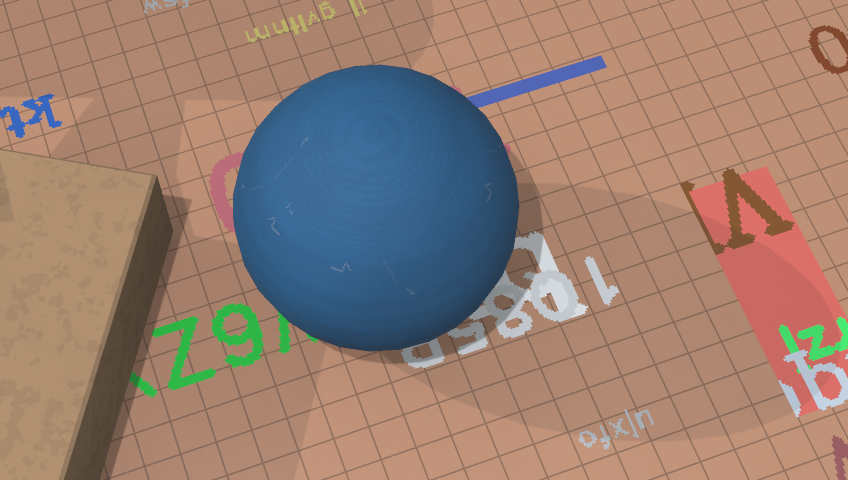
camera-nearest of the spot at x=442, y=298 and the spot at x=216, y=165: The spot at x=442, y=298
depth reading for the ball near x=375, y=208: 325 millimeters
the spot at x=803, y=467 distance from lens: 360 millimeters
